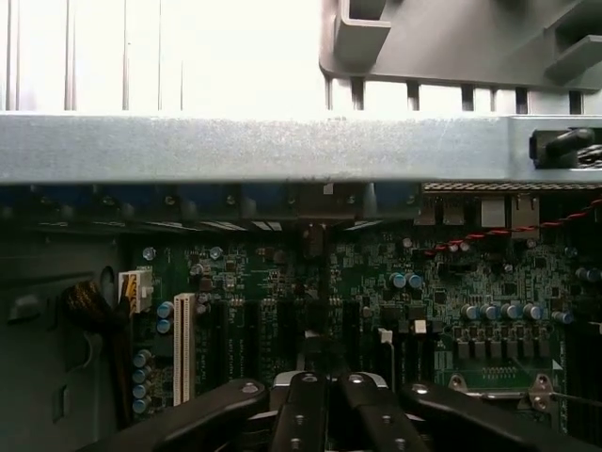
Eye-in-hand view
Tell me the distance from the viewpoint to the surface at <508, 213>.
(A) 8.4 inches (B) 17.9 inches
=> A
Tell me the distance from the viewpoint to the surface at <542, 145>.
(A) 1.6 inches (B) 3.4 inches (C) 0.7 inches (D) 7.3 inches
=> B
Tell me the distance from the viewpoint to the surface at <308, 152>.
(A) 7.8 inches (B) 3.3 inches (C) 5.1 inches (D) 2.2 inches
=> B
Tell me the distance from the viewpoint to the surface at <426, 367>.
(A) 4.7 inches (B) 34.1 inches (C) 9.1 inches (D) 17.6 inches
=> C
